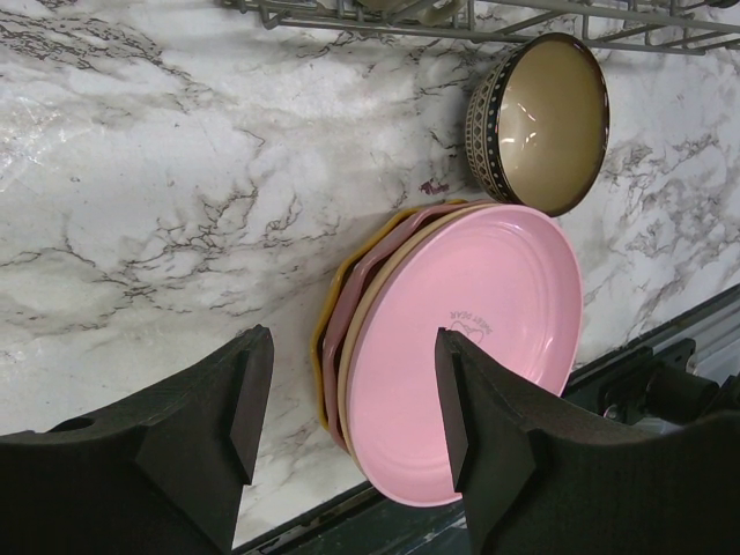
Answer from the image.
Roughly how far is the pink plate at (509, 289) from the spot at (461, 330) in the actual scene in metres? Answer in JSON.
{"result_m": 0.045}
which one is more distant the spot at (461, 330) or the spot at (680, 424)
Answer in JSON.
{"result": "spot at (680, 424)"}
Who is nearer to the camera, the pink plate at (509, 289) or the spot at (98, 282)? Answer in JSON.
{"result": "spot at (98, 282)"}
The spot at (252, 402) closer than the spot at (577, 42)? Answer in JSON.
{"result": true}
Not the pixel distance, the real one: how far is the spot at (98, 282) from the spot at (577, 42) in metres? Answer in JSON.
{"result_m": 0.309}
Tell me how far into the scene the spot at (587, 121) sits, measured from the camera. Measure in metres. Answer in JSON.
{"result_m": 0.318}
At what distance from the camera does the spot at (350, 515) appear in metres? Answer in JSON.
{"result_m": 0.343}
